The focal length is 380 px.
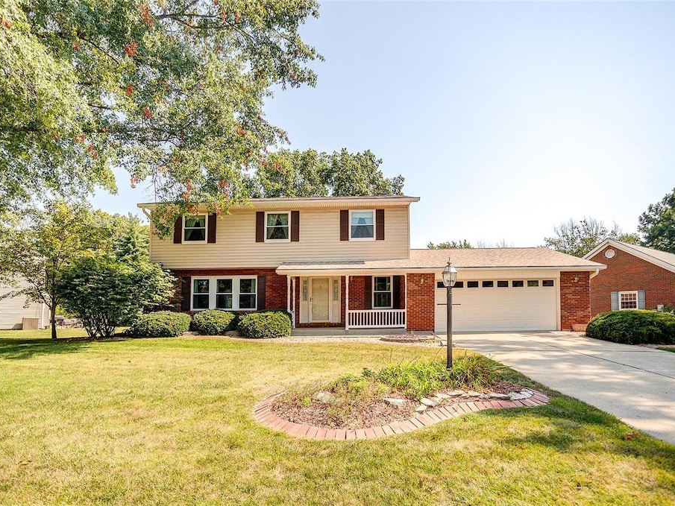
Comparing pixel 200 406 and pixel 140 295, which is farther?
pixel 140 295

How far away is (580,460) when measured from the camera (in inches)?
134

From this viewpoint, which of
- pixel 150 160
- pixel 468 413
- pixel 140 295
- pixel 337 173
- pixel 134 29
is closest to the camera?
pixel 468 413

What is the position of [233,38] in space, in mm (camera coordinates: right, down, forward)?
(-3349, -6910, 12256)

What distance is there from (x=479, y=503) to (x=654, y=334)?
38.0 feet

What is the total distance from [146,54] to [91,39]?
4.83 feet

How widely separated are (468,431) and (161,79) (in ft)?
36.5

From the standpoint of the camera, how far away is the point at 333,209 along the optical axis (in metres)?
16.5

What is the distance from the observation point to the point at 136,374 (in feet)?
24.0

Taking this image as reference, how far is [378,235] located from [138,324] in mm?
9882

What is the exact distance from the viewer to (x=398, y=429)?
421cm

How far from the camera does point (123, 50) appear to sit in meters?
9.24

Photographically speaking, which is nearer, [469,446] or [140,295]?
[469,446]

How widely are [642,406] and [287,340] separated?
9.63 metres

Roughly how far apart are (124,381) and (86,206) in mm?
9909

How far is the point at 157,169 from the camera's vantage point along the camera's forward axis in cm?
1181

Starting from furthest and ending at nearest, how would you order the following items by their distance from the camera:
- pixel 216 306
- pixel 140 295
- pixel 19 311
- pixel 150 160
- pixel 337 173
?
pixel 337 173 > pixel 19 311 > pixel 216 306 > pixel 140 295 > pixel 150 160

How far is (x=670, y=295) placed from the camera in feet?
63.7

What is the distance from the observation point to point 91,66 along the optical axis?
344 inches

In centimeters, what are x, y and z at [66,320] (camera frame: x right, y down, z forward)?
(-1607, 402, 2224)

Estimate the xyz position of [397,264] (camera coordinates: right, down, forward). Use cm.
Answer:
(234, 47, 1512)

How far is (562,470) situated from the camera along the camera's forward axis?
10.7ft

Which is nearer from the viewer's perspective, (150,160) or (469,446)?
(469,446)
